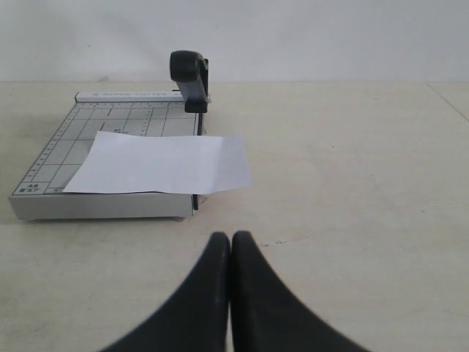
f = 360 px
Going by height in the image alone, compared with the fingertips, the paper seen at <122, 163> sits higher.
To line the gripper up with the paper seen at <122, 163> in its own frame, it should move 0.116 metres left and 0.068 metres down.
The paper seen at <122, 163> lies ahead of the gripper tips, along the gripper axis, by 0.274 metres.
